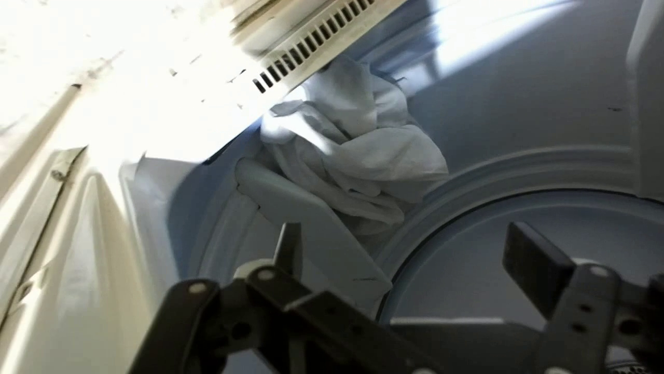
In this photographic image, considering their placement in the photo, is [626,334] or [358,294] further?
[358,294]

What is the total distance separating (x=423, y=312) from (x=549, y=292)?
0.65 metres

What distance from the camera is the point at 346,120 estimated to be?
1.746 ft

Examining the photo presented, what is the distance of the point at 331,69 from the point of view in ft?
1.75

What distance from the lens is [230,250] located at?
1.664ft

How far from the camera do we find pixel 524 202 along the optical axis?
0.76m

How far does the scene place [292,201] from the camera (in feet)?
1.79

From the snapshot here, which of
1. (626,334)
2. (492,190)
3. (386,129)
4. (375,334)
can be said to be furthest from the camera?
(492,190)

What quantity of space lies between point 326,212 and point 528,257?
1.357 ft

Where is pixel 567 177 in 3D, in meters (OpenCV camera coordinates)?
(0.435, -0.022, 0.712)

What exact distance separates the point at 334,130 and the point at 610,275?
0.43 meters

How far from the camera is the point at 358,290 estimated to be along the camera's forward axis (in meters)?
0.68

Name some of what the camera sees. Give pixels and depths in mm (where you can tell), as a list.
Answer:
- grey cloth (357, 150): 507 mm
- pale vane (316, 229): 580 mm
- drum (534, 108)

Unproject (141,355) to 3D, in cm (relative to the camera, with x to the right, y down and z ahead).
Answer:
(-4.2, 3.6, 8.3)

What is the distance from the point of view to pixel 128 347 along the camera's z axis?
0.20 meters

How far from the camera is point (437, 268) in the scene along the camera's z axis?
2.519ft

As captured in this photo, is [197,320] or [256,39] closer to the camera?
[197,320]

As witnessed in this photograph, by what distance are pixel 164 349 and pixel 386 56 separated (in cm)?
58.1
